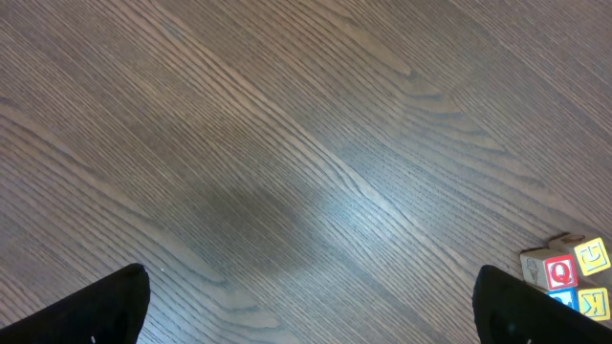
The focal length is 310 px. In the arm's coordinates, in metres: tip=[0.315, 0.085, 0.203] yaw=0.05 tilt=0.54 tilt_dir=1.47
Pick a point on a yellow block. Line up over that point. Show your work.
Yellow block: at (594, 302)
Going straight down, the gripper lands at: (286, 224)
Offset right in the picture ≈ 0.293 m
Offset up in the picture ≈ -0.072 m
Picture right, in the arm's axes = (cos(yaw), sin(yaw)) = (cos(0.05), sin(0.05)) = (0.999, 0.050)
Picture up, in the arm's axes = (-sin(yaw), cos(yaw)) = (-0.050, 0.999)
Move = offset right × picture right + offset up × picture up = 0.293 × (0.999, 0.050) + (-0.072) × (-0.050, 0.999) = (0.296, -0.057) m
New position = tip + move = (0.315, 0.085) + (0.296, -0.057) = (0.611, 0.028) m
Distance to move = √(0.296² + (-0.057)²) = 0.301 m
Lined up already (within 0.02 m)? 0.301 ≥ 0.02, so no
